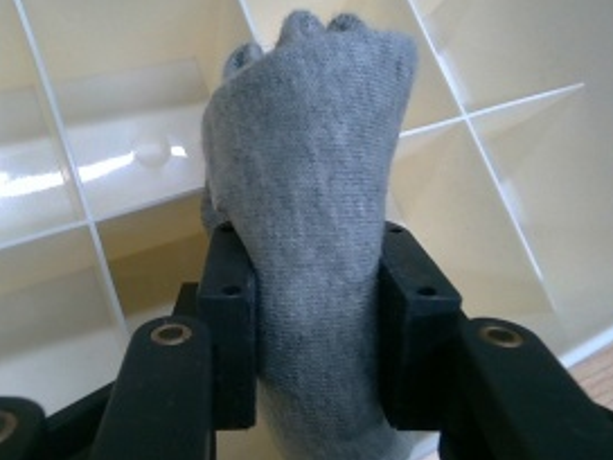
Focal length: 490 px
[INFO] the grey knitted cloth roll at pixel <312, 217> depth: 3.2 inches.
[INFO] pixel <64, 298> distance from viewpoint: 5.5 inches.
[INFO] nearest to cam (pixel <140, 296>|pixel <75, 228>): Pixel <75, 228>.
